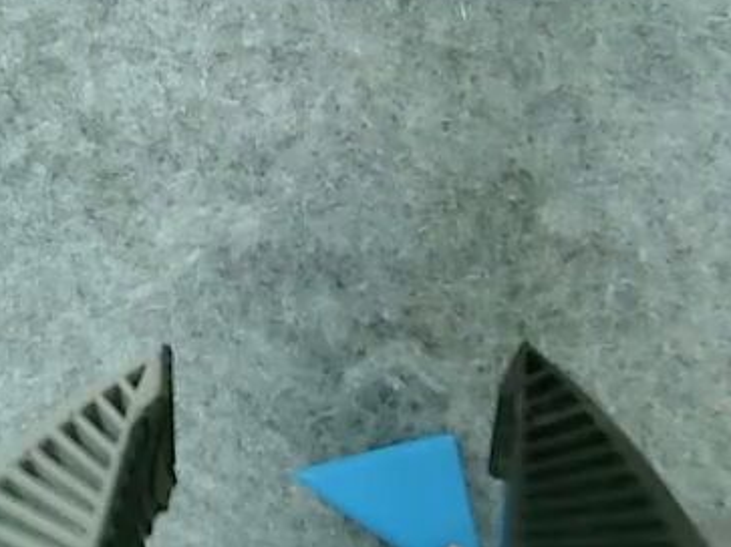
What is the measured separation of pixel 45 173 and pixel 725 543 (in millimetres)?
163

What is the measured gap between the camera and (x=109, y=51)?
19.4 centimetres

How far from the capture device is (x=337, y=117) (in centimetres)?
20.0

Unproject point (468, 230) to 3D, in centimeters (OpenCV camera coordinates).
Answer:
(2.2, -1.0, 20.1)

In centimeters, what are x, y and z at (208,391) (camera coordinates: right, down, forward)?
(-3.2, 2.4, 18.7)

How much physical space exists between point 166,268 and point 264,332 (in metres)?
0.025

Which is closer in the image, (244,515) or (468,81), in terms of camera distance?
(244,515)

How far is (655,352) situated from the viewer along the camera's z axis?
204 millimetres

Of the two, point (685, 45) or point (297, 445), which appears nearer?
point (297, 445)

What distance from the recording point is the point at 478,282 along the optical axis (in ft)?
0.655

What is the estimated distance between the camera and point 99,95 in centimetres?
19.2

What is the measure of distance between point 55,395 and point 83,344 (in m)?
0.012

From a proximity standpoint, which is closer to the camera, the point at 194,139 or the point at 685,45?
the point at 194,139

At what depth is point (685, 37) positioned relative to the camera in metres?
0.216

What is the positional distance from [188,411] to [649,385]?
98mm

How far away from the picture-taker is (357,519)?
0.606ft

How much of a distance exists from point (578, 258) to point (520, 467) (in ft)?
0.353

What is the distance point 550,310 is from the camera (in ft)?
0.661

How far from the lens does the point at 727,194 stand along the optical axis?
21.2 centimetres

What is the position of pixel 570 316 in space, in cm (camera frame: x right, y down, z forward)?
(4.4, 0.9, 20.2)

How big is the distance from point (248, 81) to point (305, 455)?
0.082 metres
